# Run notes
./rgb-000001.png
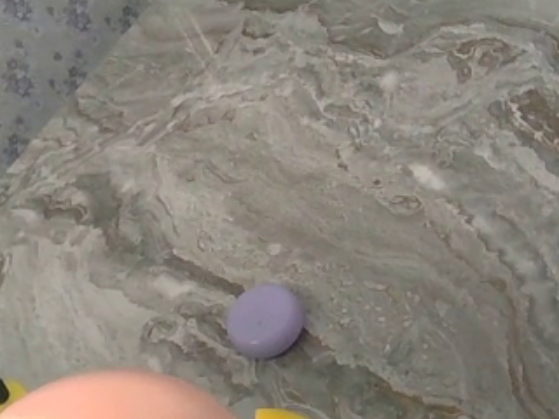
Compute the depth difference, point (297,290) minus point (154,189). -12.2 cm.
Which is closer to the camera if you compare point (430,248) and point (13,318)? Point (430,248).
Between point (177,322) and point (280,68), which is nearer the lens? Point (177,322).
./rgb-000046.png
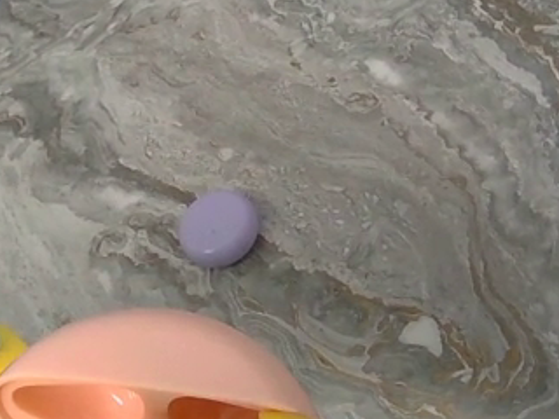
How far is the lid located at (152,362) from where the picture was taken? 9.2 cm.
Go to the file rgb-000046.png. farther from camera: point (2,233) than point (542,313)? Yes.
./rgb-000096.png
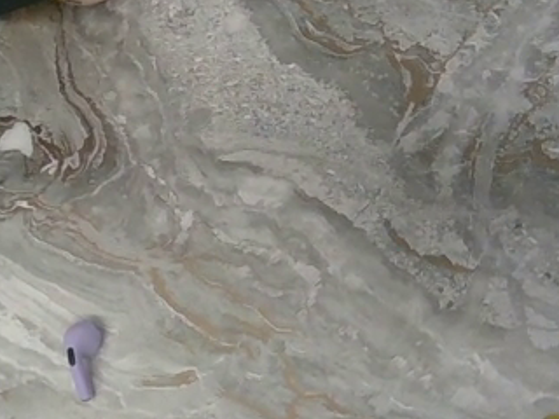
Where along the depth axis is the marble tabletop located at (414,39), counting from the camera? 32.5 cm.
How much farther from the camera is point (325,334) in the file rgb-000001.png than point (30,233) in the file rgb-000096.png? 10.7 cm.
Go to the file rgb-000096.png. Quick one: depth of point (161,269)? 30.6 cm.
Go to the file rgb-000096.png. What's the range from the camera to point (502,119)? 30.7 cm.
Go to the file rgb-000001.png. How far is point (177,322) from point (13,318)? 16.1 cm.
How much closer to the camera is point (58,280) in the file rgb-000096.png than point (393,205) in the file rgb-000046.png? 8.4 cm.
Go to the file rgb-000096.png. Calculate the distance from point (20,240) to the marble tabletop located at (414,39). 21.0 cm.
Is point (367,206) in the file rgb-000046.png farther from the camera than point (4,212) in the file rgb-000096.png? Yes.
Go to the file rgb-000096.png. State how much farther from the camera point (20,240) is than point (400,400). 4.4 cm.
